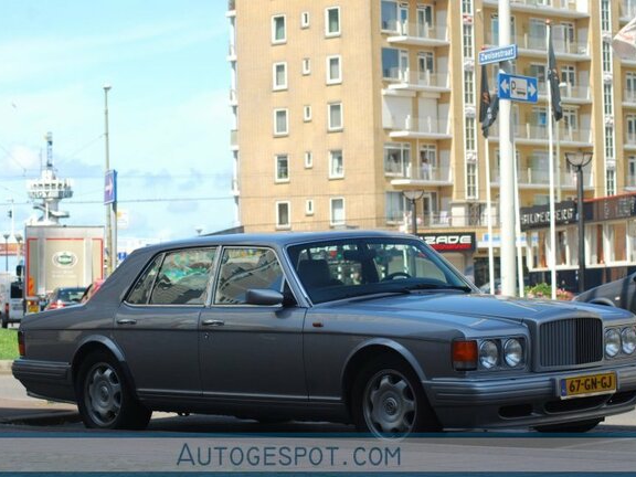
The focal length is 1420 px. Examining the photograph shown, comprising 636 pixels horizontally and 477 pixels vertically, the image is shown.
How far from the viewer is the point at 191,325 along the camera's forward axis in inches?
424

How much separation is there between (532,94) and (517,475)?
13.5 m

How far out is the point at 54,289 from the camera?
47921 mm

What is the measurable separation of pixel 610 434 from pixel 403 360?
168 centimetres

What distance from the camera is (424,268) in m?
10.6

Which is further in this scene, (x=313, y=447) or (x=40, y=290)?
(x=40, y=290)

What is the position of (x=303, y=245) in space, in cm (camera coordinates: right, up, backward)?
(-11, -5, -1055)

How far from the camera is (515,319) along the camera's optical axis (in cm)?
923

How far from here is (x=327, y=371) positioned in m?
9.75

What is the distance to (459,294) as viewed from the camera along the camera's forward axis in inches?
405

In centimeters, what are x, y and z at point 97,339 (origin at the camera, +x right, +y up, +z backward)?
(-178, -82, -1147)

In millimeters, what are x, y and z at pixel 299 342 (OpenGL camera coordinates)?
(-128, -732, -9945)

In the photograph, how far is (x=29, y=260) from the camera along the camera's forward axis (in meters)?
48.5

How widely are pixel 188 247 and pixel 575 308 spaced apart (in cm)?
329

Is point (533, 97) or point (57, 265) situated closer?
point (533, 97)

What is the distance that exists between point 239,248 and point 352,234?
0.90 m

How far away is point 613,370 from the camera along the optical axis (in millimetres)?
9574

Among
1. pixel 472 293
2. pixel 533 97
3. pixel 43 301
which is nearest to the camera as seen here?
pixel 472 293

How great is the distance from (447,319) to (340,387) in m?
0.95

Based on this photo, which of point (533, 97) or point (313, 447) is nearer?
point (313, 447)

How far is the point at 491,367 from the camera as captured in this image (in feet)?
29.7

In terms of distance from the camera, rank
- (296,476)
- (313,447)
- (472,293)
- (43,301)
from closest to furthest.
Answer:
(296,476) → (313,447) → (472,293) → (43,301)

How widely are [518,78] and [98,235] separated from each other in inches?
1193
